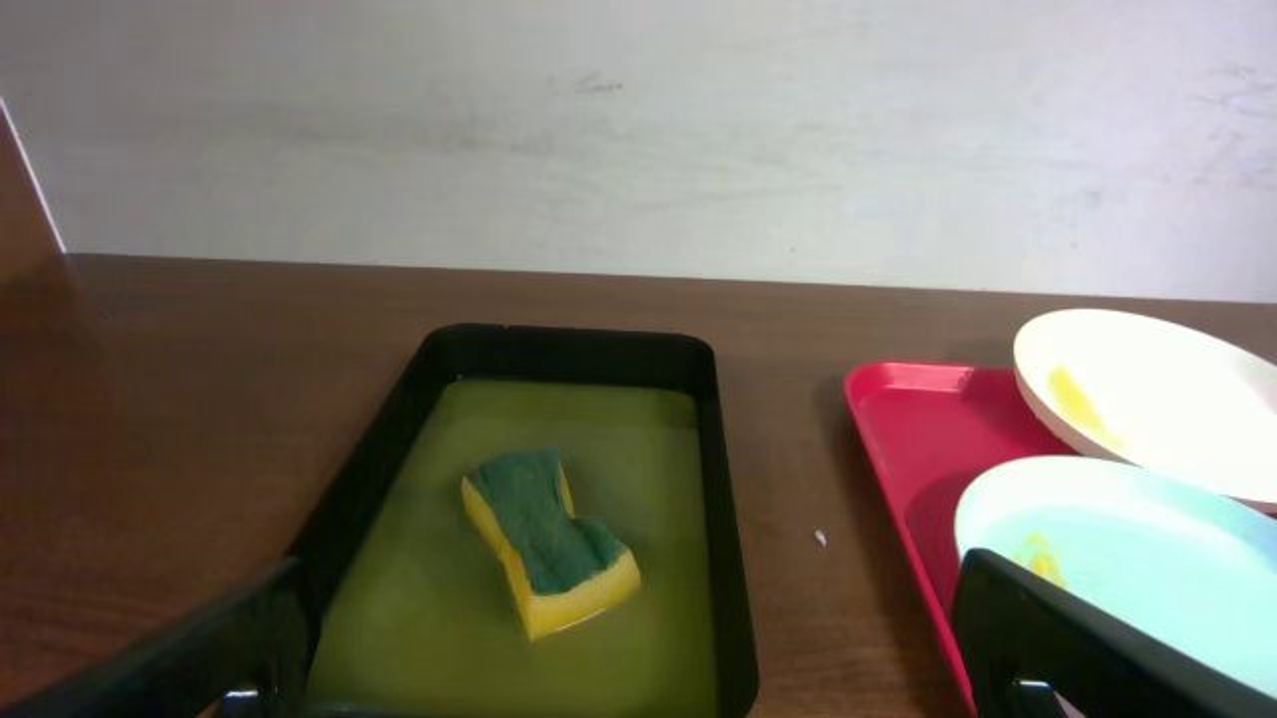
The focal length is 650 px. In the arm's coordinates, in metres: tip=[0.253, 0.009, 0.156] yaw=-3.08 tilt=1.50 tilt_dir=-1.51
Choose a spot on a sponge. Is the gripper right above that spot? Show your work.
Sponge: at (569, 565)
Going straight down, the gripper lands: below the image
Offset right in the image ≈ -0.024 m
Offset up in the image ≈ 0.135 m
Image right, in the arm's axes = (cos(yaw), sin(yaw)) = (cos(-3.08), sin(-3.08)) = (-0.998, -0.062)
Image up, in the arm's axes = (-sin(yaw), cos(yaw)) = (0.062, -0.998)
Move = offset right · image right + offset up · image up = -0.024 · (-0.998, -0.062) + 0.135 · (0.062, -0.998) = (0.032, -0.133) m
New position = tip + move = (0.253, 0.009) + (0.032, -0.133) = (0.285, -0.124) m
Length of the move = √(0.032² + (-0.133)²) = 0.137 m
Lined up (within 0.02 m)? 0.137 ≥ 0.02, so no
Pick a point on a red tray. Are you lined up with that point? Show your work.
Red tray: at (942, 415)
Going straight down, the gripper lands: below the image
Offset right in the image ≈ 0.213 m
Offset up in the image ≈ 0.296 m
Image right, in the arm's axes = (cos(yaw), sin(yaw)) = (cos(-3.08), sin(-3.08)) = (-0.998, -0.062)
Image up, in the arm's axes = (-sin(yaw), cos(yaw)) = (0.062, -0.998)
Move = offset right · image right + offset up · image up = 0.213 · (-0.998, -0.062) + 0.296 · (0.062, -0.998) = (-0.194, -0.309) m
New position = tip + move = (0.253, 0.009) + (-0.194, -0.309) = (0.059, -0.300) m
Length of the move = √((-0.194)² + (-0.309)²) = 0.365 m
Lined up (within 0.02 m)? 0.365 ≥ 0.02, so no
